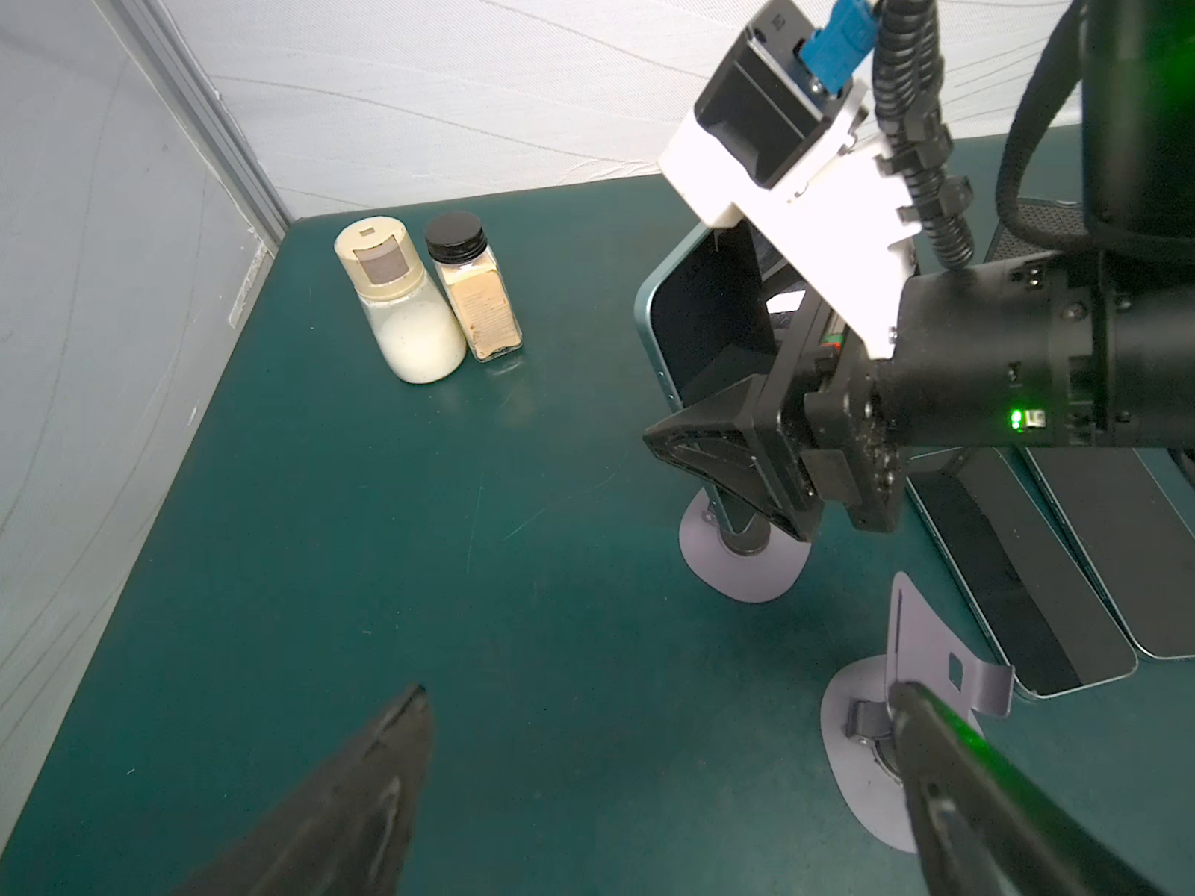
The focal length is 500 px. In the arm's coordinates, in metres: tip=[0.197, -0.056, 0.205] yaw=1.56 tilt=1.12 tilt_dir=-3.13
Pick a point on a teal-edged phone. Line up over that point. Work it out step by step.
Teal-edged phone: pixel (715, 310)
Where the gripper would land: (668, 795)
Error right in the image ≈ 0.025 m
Error up in the image ≈ 0.148 m
Image right, in the arm's axes = (cos(yaw), sin(yaw)) = (cos(1.56), sin(1.56)) = (0.011, 1.000)
Image up, in the arm's axes = (-sin(yaw), cos(yaw)) = (-1.000, 0.011)
Move = error right · image right + error up · image up = 0.025 · (0.011, 1.000) + 0.148 · (-1.000, 0.011) = (-0.148, 0.027) m
Goal = tip + move = (0.197, -0.056) + (-0.148, 0.027) = (0.049, -0.029) m
Length of the move = √((-0.148)² + 0.027²) = 0.150 m
Lined up before the move (within 0.02 m)? 0.150 ≥ 0.02, so no
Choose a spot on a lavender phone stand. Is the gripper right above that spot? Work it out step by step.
Lavender phone stand: pixel (742, 561)
Where the gripper would land: (668, 795)
Error right in the image ≈ 0.050 m
Error up in the image ≈ 0.116 m
Image right, in the arm's axes = (cos(yaw), sin(yaw)) = (cos(1.56), sin(1.56)) = (0.011, 1.000)
Image up, in the arm's axes = (-sin(yaw), cos(yaw)) = (-1.000, 0.011)
Move = error right · image right + error up · image up = 0.050 · (0.011, 1.000) + 0.116 · (-1.000, 0.011) = (-0.115, 0.051) m
Goal = tip + move = (0.197, -0.056) + (-0.115, 0.051) = (0.082, -0.005) m
Length of the move = √((-0.115)² + 0.051²) = 0.126 m
Lined up (within 0.02 m)? 0.126 ≥ 0.02, so no
